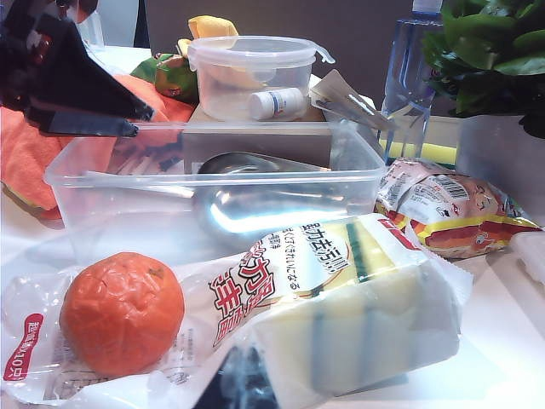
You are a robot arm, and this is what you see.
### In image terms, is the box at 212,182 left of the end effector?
Yes.

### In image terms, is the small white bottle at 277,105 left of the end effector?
No.

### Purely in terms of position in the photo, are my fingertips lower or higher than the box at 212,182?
Lower.

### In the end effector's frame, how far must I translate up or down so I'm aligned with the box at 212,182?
29 millimeters down.

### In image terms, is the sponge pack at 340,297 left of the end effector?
No.

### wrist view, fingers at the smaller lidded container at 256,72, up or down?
Up.

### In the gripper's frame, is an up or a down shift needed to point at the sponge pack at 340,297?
Down.

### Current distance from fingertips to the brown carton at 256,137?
Roughly 357 millimeters.

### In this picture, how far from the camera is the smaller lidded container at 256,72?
Roughly 450 millimeters.

